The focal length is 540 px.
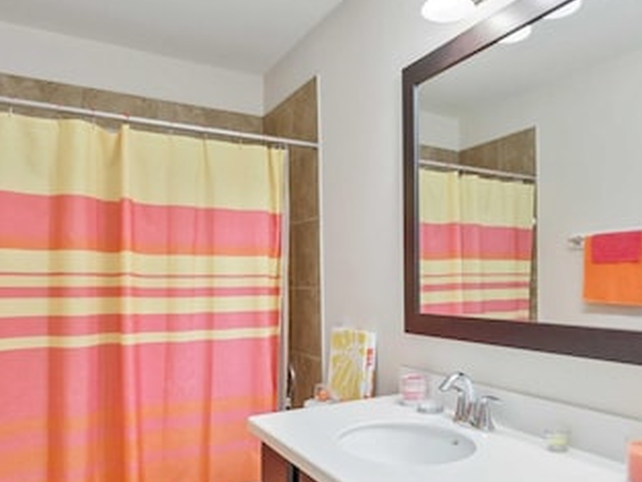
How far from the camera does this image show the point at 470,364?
5.06ft

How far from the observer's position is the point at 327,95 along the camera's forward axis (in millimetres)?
2456

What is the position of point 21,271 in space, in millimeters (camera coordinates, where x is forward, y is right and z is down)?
(2183, -1035, 128)

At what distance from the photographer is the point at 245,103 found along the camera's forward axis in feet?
10.5

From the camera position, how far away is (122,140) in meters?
2.33

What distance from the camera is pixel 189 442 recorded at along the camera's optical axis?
2315 mm

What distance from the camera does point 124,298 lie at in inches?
88.5

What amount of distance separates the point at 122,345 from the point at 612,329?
1819mm

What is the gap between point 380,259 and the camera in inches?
79.1

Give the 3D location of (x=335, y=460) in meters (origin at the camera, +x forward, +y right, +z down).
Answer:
(1.20, 0.04, 0.50)

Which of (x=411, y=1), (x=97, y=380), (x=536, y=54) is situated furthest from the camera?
(x=97, y=380)

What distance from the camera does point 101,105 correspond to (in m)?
2.89

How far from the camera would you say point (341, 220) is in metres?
2.30

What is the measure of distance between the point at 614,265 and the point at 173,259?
1765 mm

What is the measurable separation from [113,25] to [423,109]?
5.31 ft

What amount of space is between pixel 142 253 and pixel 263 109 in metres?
1.25

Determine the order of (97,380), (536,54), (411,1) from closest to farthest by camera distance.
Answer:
(536,54)
(411,1)
(97,380)

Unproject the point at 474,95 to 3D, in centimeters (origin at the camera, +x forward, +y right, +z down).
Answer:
(155, 45, -42)

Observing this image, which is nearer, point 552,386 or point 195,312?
point 552,386

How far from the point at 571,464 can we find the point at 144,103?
2.61 m

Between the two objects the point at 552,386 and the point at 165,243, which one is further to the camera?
the point at 165,243

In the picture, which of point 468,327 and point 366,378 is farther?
point 366,378

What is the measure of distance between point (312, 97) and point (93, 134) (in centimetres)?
90
